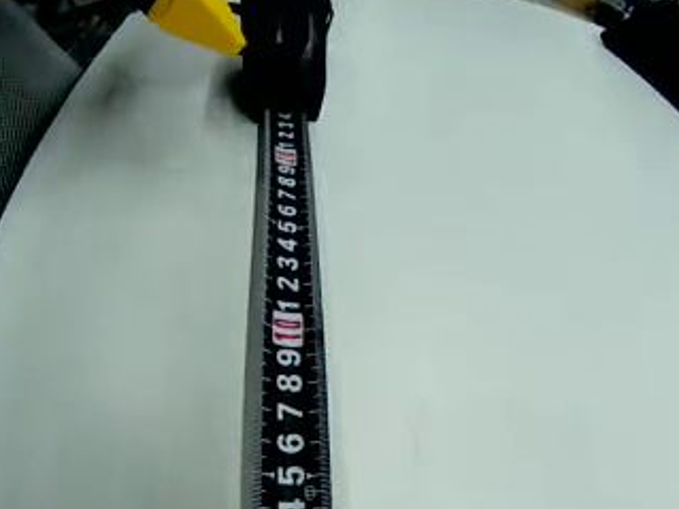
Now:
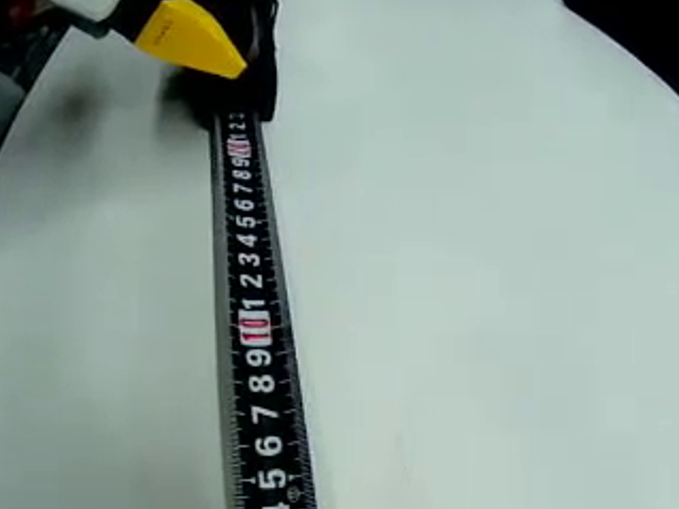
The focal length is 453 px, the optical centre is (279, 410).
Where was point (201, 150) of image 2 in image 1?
[249, 148]
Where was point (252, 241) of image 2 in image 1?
[292, 246]
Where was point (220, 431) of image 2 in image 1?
[242, 425]
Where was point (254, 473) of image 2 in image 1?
[274, 468]
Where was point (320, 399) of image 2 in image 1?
[343, 402]
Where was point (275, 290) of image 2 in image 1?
[311, 295]
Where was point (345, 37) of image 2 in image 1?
[400, 54]
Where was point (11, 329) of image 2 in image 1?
[42, 300]
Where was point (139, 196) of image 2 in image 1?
[184, 187]
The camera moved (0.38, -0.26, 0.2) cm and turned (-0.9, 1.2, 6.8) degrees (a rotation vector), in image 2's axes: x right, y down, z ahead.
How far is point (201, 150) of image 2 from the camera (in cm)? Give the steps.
Match in image 1: (249, 148)
Lens distortion: too large to triangulate
Depth ~ 19.4 cm
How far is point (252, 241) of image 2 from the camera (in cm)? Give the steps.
Match in image 1: (292, 246)
Lens distortion: too large to triangulate
Depth ~ 16.0 cm
